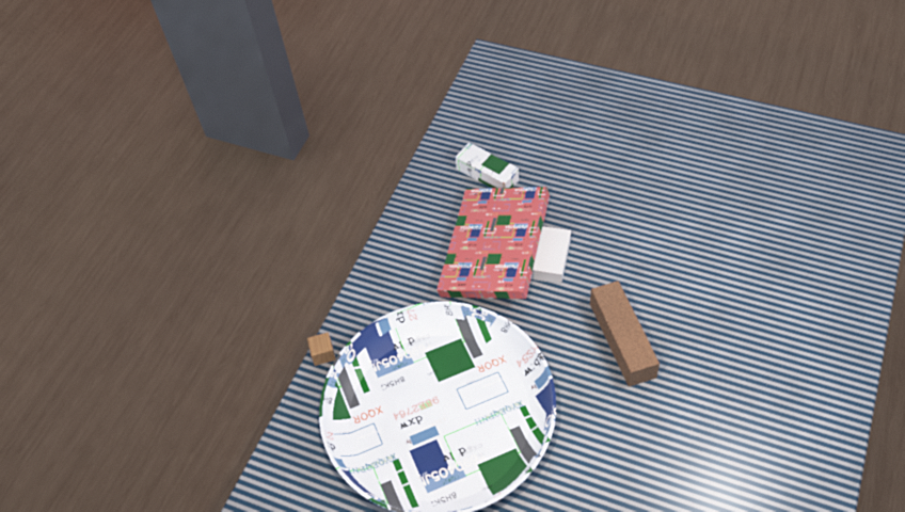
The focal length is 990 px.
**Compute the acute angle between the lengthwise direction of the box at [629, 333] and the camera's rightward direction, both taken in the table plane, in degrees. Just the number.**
73

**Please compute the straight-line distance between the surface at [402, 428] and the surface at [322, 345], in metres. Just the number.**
0.140

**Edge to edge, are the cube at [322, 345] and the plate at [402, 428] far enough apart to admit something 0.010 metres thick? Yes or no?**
yes

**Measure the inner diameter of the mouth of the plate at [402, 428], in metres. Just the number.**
0.257

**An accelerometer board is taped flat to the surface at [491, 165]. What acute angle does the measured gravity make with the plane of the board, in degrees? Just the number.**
90

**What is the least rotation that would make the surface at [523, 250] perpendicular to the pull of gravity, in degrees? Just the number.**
15

